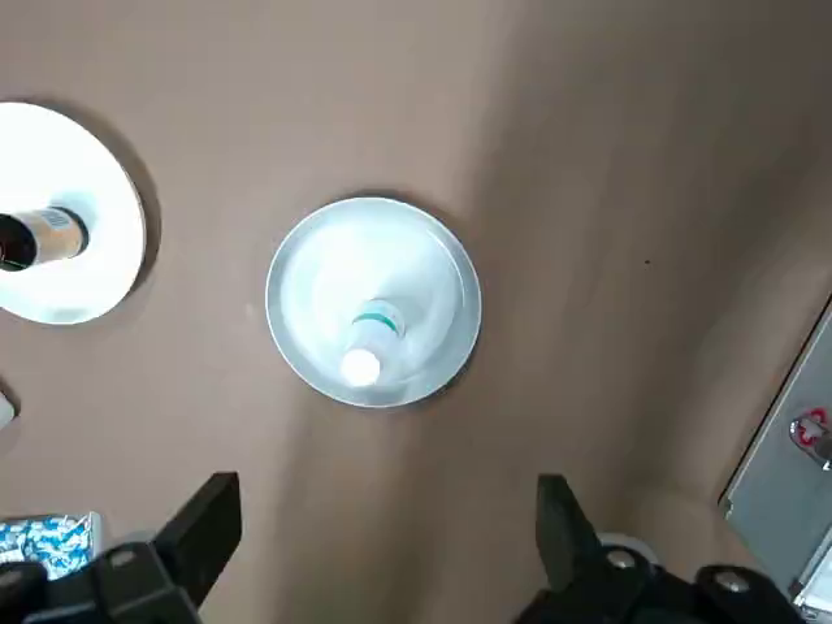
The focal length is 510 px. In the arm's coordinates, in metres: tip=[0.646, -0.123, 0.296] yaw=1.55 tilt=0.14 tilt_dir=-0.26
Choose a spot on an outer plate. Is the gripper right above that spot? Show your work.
Outer plate: pixel (359, 250)
Going straight down, the gripper lands at: (425, 289)
Gap right in the image ~ -0.057 m
Gap up in the image ~ 0.034 m
Image right, in the arm's axes = (cos(yaw), sin(yaw)) = (cos(1.55), sin(1.55)) = (0.021, 1.000)
Image up, in the arm's axes = (-sin(yaw), cos(yaw)) = (-1.000, 0.021)
Move = gap right * image right + gap up * image up = -0.057 * (0.021, 1.000) + 0.034 * (-1.000, 0.021) = (-0.035, -0.056) m
New position = tip + move = (0.646, -0.123) + (-0.035, -0.056) = (0.611, -0.179) m
Distance to move = sqrt((-0.035)**2 + (-0.056)**2) = 0.066 m
Lined up (within 0.02 m)? 0.066 >= 0.02, so no
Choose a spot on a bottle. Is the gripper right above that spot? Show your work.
Bottle: pixel (35, 237)
Going straight down, the gripper lands at: (425, 289)
Gap right in the image ~ -0.299 m
Gap up in the image ~ 0.051 m
Image right, in the arm's axes = (cos(yaw), sin(yaw)) = (cos(1.55), sin(1.55)) = (0.021, 1.000)
Image up, in the arm's axes = (-sin(yaw), cos(yaw)) = (-1.000, 0.021)
Move = gap right * image right + gap up * image up = -0.299 * (0.021, 1.000) + 0.051 * (-1.000, 0.021) = (-0.057, -0.298) m
New position = tip + move = (0.646, -0.123) + (-0.057, -0.298) = (0.589, -0.421) m
Distance to move = sqrt((-0.057)**2 + (-0.298)**2) = 0.303 m
Lined up (within 0.02 m)? 0.303 >= 0.02, so no
